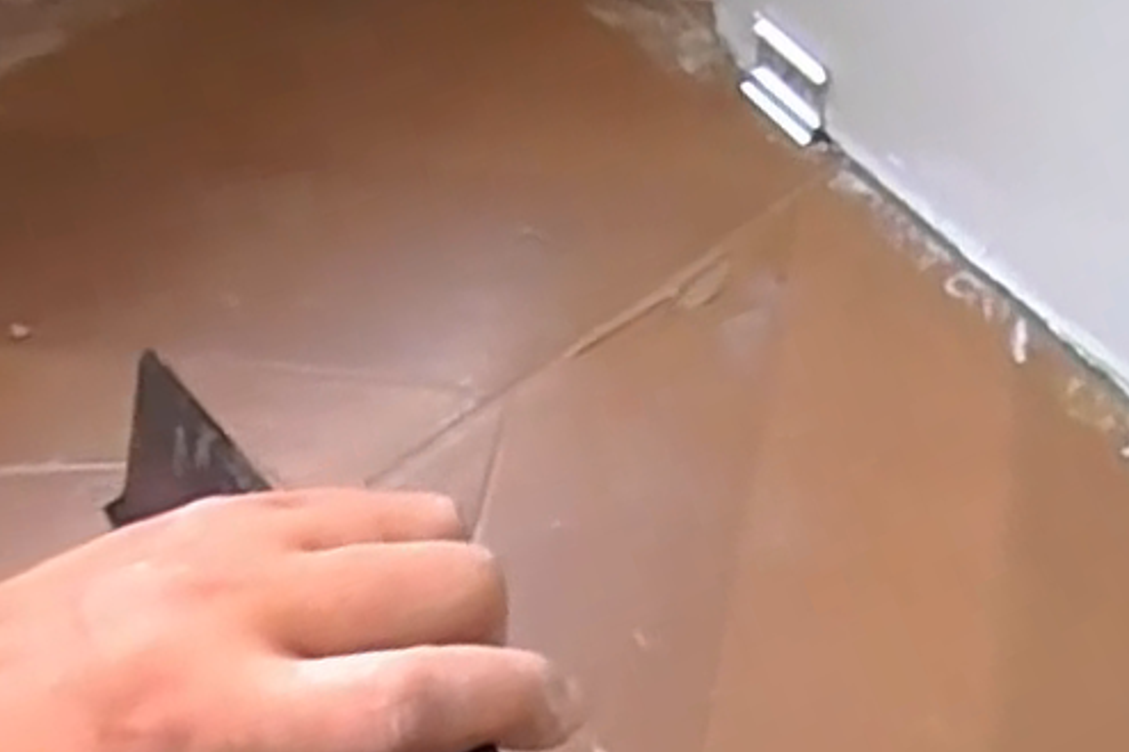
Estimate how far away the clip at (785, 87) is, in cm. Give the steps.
Edges: (756, 13), (812, 144)
True size ≈ 7.1 cm
Size in pixels = √((812 - 756)² + (144 - 13)²) = 142 px
Focal length ≈ 1470 px
Depth = focal length × true size / size in pixels = 1470 × 7.1 / 142 = 73.5 cm
